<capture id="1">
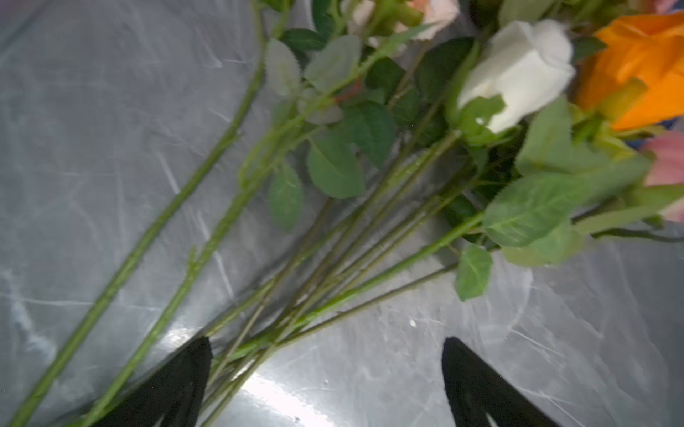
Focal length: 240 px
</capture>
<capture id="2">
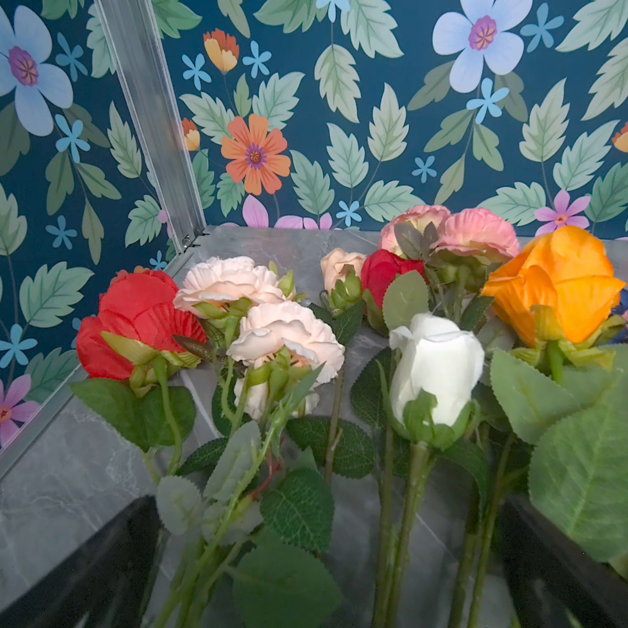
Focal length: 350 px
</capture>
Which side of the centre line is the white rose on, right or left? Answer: right
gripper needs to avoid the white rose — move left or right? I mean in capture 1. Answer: left
